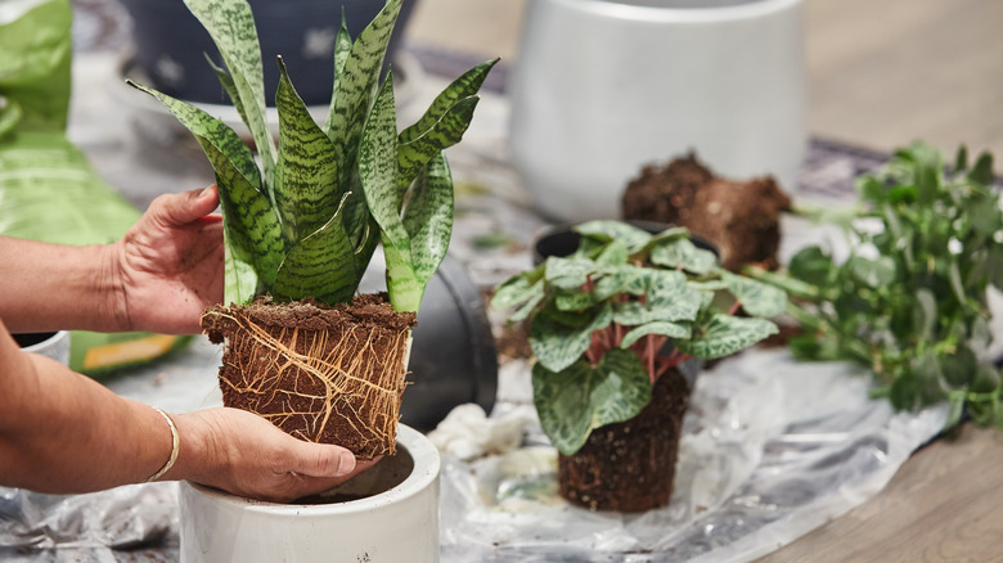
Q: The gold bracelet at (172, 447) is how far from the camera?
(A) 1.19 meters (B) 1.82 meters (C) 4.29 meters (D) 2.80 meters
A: A
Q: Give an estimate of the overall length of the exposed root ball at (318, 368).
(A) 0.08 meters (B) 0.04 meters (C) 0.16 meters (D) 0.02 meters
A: C
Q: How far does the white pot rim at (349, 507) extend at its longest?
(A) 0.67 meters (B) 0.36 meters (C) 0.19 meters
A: C
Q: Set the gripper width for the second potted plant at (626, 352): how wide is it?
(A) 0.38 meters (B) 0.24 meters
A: B
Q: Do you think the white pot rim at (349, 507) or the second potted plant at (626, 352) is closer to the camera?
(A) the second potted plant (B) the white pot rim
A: B
